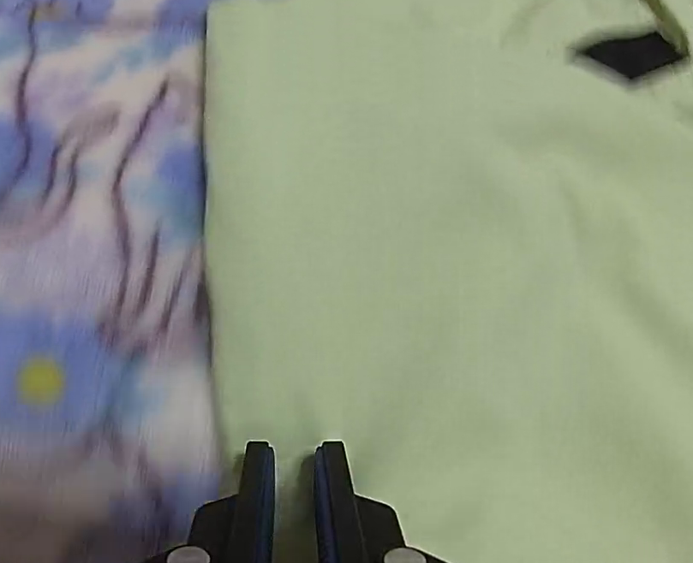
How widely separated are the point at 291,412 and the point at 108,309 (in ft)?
0.197

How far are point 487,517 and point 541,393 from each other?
0.127 ft

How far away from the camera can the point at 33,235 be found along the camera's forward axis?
0.143 m

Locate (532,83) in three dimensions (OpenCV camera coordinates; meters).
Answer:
(0.075, -0.079, 0.191)

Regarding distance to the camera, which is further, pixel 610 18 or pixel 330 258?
pixel 610 18

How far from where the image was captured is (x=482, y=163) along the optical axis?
0.572 feet

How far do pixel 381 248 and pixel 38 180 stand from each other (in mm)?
113

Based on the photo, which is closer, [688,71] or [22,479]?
[22,479]

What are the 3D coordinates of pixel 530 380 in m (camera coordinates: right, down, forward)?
(0.055, 0.028, 0.147)

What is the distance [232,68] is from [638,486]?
7.67 inches

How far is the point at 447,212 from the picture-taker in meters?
0.167

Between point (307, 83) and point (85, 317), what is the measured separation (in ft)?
0.362

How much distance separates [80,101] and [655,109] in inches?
9.35

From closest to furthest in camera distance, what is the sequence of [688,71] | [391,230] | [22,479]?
[22,479] < [391,230] < [688,71]

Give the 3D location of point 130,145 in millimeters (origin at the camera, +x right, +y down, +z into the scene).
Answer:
(-71, -47, 164)

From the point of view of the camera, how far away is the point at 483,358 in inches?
5.94

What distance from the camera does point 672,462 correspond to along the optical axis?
136 millimetres

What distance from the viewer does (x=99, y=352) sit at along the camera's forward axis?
0.440 feet

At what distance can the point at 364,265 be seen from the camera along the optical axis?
154mm

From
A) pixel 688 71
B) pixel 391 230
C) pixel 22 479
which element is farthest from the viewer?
pixel 688 71

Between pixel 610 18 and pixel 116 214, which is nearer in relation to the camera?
pixel 116 214

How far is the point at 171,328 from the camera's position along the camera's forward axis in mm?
141

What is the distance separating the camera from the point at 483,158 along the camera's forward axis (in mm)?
175
